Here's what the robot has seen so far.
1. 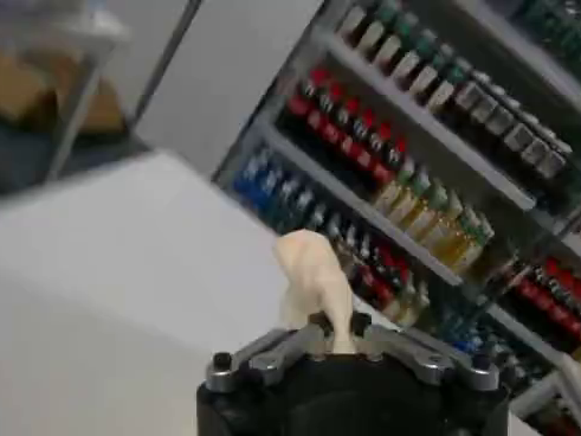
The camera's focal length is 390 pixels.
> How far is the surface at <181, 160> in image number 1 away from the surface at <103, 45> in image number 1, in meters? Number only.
1.20
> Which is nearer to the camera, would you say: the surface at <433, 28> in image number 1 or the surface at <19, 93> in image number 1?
surface at <433, 28> in image number 1
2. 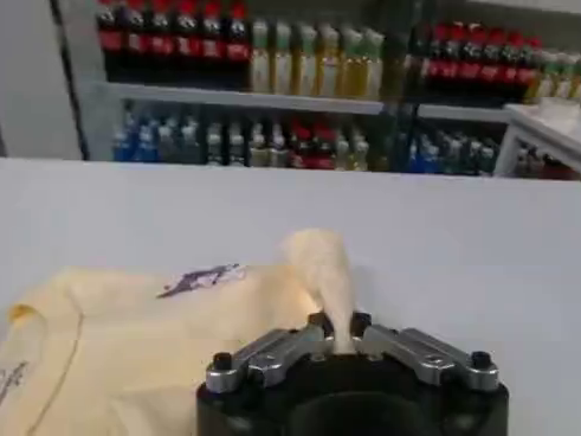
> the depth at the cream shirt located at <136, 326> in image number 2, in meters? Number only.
0.26
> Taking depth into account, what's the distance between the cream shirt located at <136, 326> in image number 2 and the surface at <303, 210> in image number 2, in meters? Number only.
0.25
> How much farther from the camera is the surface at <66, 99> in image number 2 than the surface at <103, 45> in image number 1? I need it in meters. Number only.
0.85
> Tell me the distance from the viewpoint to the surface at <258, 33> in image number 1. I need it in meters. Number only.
1.85
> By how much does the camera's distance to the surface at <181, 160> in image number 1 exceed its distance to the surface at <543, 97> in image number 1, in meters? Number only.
0.77
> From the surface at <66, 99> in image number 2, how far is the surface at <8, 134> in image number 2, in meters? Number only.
0.32
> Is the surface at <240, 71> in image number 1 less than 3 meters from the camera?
Yes.
